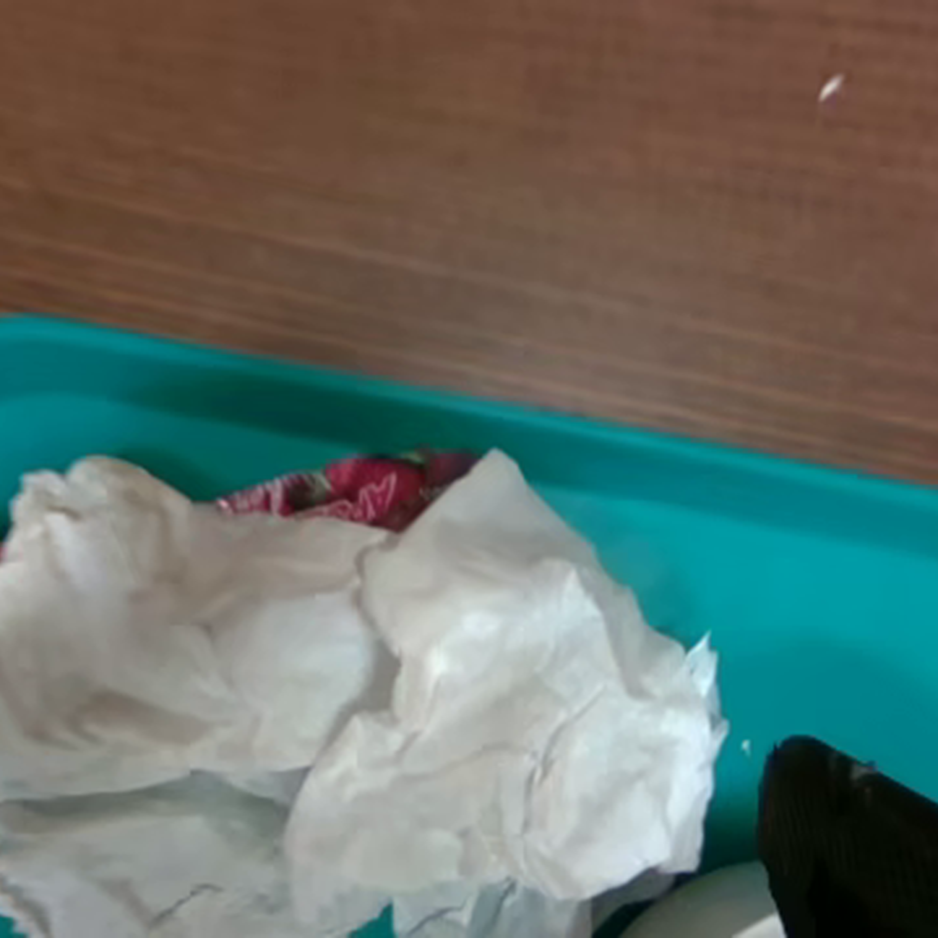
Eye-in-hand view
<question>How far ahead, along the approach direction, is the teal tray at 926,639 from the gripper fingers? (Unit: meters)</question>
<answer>0.090</answer>
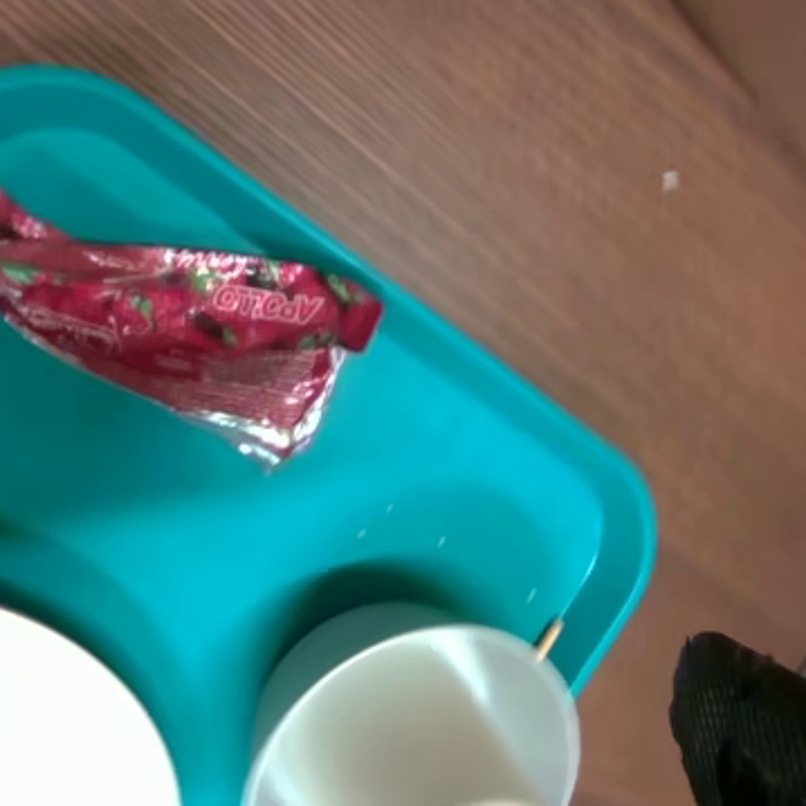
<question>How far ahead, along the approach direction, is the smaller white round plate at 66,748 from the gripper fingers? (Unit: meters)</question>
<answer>0.093</answer>
